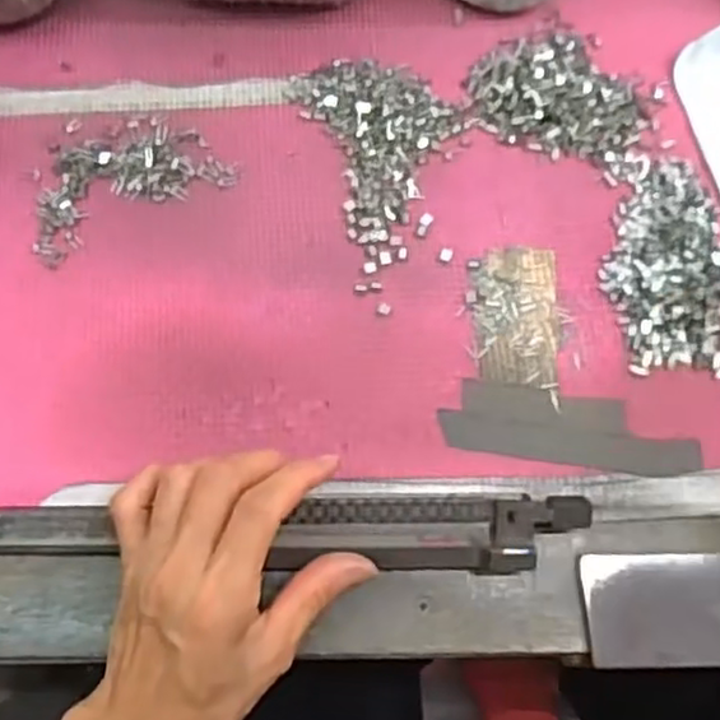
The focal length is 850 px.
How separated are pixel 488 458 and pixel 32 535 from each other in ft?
0.702

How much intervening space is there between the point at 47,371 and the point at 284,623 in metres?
0.170

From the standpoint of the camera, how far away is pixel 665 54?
0.479m

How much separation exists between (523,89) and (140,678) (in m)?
0.346

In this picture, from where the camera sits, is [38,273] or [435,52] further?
[435,52]

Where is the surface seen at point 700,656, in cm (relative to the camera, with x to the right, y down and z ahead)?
(15.0, 13.1, 38.2)

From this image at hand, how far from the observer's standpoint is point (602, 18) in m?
0.485

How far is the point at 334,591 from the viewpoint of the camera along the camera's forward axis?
0.370m

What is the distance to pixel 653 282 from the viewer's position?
430 millimetres

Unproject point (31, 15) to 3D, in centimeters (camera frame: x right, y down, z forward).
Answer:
(-18.1, -19.0, 45.8)

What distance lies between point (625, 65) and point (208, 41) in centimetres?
23.2

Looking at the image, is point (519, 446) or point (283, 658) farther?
point (519, 446)

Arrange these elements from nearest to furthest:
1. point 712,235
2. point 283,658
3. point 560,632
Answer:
point 283,658
point 560,632
point 712,235

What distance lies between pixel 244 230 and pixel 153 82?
0.106 metres

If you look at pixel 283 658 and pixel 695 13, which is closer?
pixel 283 658

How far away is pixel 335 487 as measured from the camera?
1.287 ft

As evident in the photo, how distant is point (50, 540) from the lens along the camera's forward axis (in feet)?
1.238

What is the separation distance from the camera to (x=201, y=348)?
1.361ft

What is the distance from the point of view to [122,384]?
409 mm

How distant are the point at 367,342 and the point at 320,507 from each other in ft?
0.285

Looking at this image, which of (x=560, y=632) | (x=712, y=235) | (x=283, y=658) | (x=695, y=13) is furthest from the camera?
(x=695, y=13)

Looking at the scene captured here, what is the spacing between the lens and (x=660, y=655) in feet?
1.257

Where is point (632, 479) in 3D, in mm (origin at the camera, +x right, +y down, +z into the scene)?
(128, 56, 406)
